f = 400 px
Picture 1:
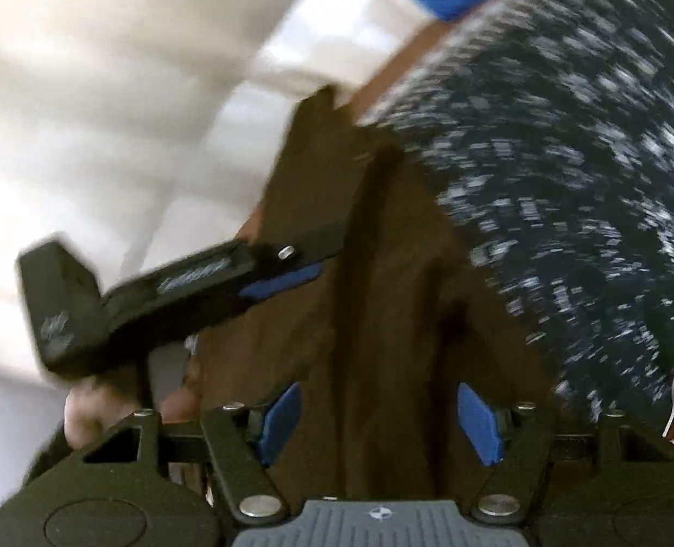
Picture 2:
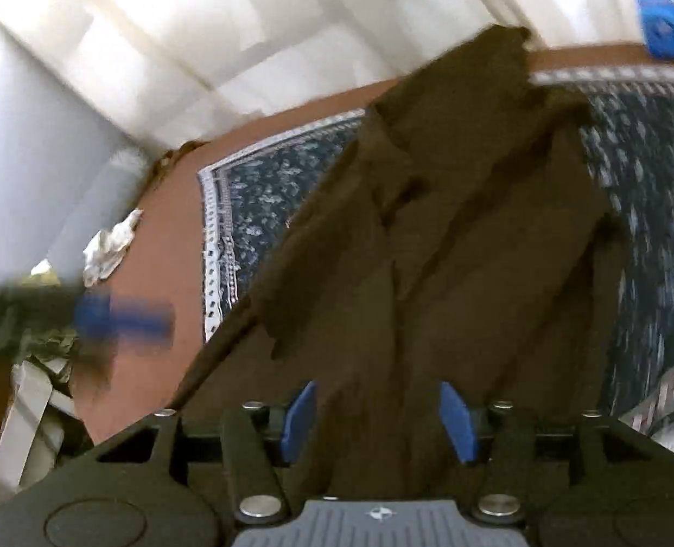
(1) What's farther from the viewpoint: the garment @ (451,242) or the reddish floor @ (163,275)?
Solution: reddish floor
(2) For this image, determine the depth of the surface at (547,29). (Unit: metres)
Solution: 0.35
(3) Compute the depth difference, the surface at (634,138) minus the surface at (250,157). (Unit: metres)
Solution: -0.41
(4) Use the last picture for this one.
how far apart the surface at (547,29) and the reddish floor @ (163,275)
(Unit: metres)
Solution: 0.60
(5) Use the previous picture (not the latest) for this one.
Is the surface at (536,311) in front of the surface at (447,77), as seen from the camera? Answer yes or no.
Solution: yes
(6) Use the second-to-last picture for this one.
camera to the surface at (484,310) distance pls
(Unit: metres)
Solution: 0.17
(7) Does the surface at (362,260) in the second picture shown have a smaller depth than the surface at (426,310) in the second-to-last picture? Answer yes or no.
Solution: no
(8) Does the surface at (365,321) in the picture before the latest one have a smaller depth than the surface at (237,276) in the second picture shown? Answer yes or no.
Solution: yes
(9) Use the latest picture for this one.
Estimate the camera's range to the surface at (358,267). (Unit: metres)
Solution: 0.30
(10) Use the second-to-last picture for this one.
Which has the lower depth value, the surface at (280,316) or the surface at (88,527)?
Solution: surface at (88,527)
